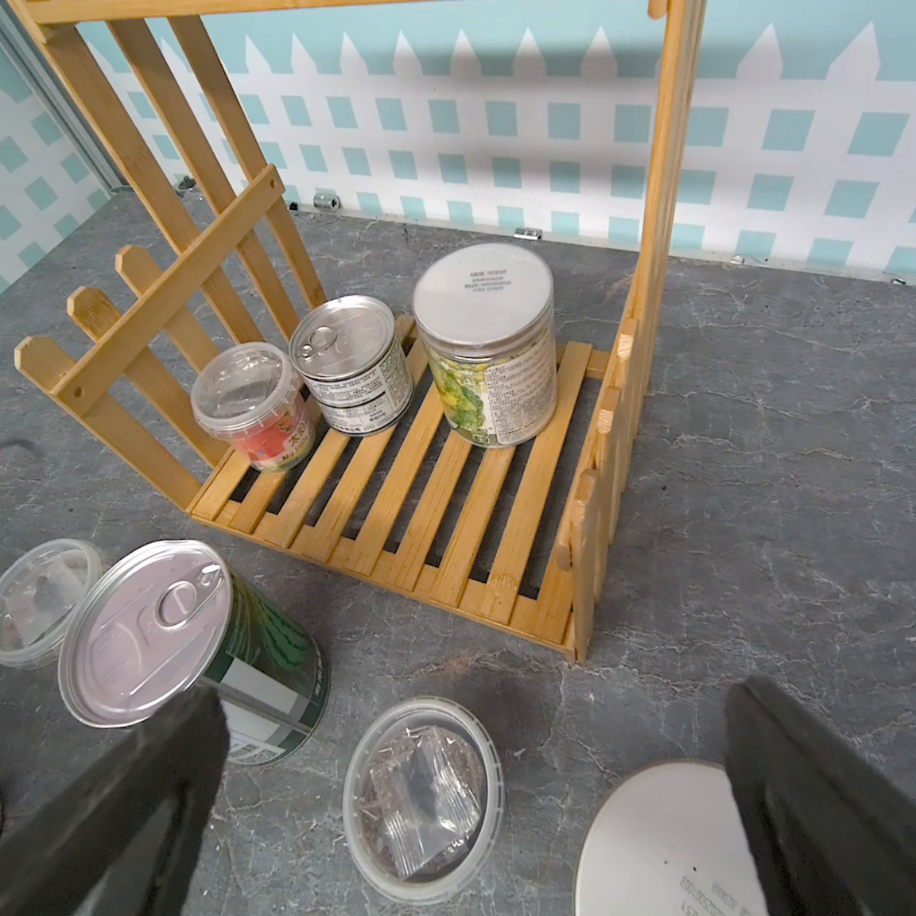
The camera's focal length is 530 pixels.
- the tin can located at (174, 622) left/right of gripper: left
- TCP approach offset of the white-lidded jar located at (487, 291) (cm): 26.0
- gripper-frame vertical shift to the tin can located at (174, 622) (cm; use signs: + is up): -8.9
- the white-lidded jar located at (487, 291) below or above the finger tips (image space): above
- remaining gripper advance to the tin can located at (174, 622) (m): 0.109
